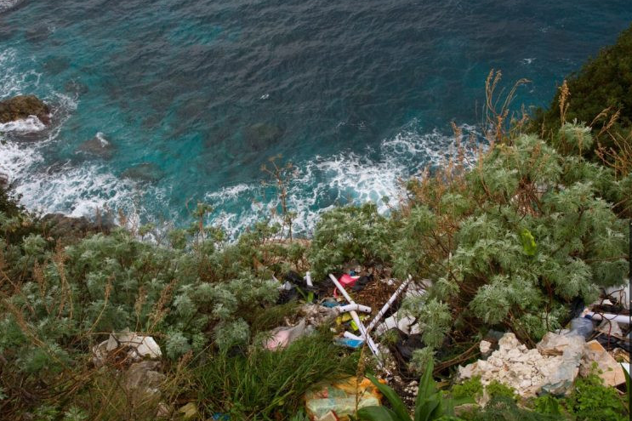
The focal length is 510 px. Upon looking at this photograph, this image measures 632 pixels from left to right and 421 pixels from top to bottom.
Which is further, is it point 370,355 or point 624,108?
point 624,108

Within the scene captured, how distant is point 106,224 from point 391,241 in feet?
31.7

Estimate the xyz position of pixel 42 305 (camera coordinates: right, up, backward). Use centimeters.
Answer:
(-288, -101, -534)

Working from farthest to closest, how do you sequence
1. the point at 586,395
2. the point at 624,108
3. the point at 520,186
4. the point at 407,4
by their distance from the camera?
the point at 407,4
the point at 624,108
the point at 520,186
the point at 586,395

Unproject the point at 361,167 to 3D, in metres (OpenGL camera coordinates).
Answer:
(1.43, 1.32, -15.76)

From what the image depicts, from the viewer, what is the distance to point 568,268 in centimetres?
491

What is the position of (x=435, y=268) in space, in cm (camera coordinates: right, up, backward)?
(133, -64, -561)

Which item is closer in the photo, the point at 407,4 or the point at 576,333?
the point at 576,333

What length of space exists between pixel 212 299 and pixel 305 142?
11.4 meters

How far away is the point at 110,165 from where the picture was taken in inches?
640

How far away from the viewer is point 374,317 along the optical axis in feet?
19.3

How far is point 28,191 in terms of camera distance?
1558 centimetres

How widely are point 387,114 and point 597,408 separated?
47.4ft

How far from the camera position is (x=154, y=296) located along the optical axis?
577 cm

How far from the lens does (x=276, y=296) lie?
611 cm

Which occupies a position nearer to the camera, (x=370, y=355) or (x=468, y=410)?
(x=468, y=410)

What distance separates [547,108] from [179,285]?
14.4m

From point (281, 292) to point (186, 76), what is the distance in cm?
1496

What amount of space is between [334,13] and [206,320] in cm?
1965

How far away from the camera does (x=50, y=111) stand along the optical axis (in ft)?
60.1

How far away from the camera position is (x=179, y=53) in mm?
20878

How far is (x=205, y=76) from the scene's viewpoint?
64.7 feet

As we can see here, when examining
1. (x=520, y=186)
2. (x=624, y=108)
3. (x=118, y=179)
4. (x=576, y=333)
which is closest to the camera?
(x=576, y=333)
